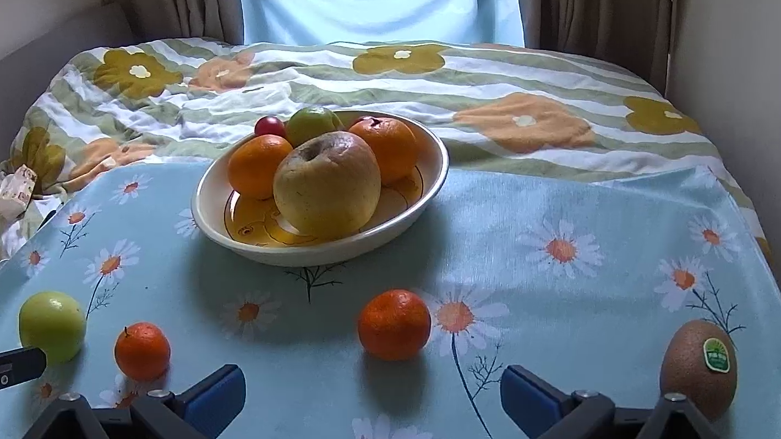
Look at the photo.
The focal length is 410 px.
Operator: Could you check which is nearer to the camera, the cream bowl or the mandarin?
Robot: the mandarin
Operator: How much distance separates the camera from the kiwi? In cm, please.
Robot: about 15.4 centimeters
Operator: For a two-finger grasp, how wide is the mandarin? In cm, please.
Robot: about 3.9 centimeters
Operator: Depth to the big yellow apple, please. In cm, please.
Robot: about 24.6 centimeters
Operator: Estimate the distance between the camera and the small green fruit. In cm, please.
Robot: about 33.2 centimeters
